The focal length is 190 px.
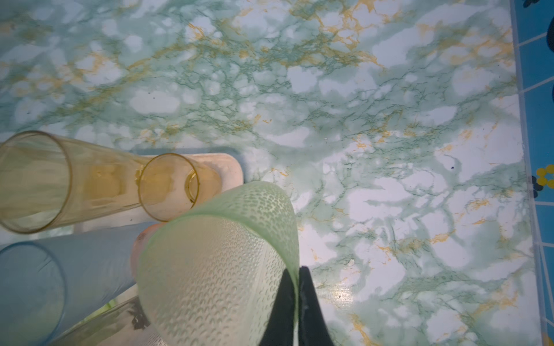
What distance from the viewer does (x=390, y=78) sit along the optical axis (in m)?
0.29

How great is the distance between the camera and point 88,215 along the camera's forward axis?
18.3 cm

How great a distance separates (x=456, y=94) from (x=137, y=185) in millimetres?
446

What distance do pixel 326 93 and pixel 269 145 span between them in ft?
0.38

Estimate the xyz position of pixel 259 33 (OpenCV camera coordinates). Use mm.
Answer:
(-54, -202, 311)

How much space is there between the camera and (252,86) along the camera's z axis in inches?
12.01

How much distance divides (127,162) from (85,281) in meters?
0.12

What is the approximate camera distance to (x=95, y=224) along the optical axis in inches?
12.02

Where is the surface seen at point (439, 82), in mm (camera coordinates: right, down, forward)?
(215, -118, 285)

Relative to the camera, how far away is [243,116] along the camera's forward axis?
30.3 cm

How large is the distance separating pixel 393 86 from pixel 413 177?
0.426 ft

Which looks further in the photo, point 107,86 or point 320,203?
point 107,86

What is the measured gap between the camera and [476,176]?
27.2cm

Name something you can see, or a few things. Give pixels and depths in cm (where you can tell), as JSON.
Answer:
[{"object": "frosted green tumbler", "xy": [216, 270]}, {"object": "counter", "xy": [389, 119], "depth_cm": 28.6}]

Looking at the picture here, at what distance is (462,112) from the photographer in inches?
11.01

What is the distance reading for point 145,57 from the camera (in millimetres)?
323

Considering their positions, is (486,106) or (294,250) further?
(486,106)
